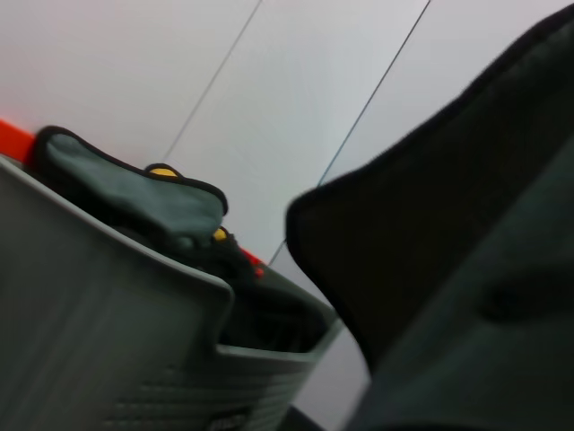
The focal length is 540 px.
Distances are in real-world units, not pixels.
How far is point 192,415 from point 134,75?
312 mm

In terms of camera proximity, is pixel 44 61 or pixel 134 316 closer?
pixel 134 316

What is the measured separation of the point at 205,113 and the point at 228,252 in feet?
0.572

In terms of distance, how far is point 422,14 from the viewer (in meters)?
0.948

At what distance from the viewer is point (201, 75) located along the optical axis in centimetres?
56.6

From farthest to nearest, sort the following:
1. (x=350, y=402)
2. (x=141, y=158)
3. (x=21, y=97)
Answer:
(x=350, y=402) > (x=141, y=158) > (x=21, y=97)

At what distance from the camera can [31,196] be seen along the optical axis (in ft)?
0.802

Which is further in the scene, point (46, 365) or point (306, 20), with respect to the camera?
point (306, 20)

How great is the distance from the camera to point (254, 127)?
2.266 ft

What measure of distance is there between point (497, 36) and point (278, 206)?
18.65 inches

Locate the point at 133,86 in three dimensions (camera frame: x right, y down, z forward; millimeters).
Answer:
(-134, -120, 500)

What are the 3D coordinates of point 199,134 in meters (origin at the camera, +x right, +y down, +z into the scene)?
(-0.090, -0.093, 0.607)

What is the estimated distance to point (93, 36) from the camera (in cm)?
44.5

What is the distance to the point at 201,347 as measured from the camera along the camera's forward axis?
28.3 centimetres

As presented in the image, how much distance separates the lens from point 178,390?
11.45 inches

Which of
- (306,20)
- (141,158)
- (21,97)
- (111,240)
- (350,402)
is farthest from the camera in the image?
(350,402)

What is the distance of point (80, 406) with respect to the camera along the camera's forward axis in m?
0.251

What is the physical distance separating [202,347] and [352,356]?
656 mm

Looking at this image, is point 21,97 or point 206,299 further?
point 21,97

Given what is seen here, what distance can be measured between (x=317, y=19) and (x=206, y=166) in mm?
245

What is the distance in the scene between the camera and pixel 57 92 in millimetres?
441

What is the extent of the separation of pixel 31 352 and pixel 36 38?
264 millimetres

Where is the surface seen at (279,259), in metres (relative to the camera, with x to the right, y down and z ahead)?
(-0.003, 0.070, 0.915)
